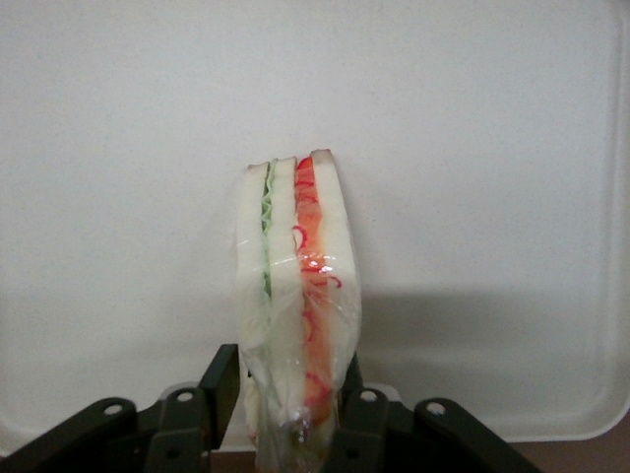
Which is the more distant of the sandwich at (300, 266) and the tray at (148, 148)? Reply in plain English.
Farther: the tray
distance the tray at (148, 148) and the sandwich at (300, 266)
Reply in plain English.
The distance is about 5.0 inches.
So how far away from us is point (217, 119) in this picture? Reply in plain English.
Its depth is about 8.2 inches.
depth of point (86, 99)
Reply in plain English.
It's 8.1 inches away.
What's the z-distance of point (405, 115) from the camera? Reply in plain English.
About 8.3 inches.
Is point (192, 328) less than 4 inches away from where the picture was taken?
No
What's the z-distance of point (77, 315) from the camera? Reply in plain English.
Looks like 8.4 inches.
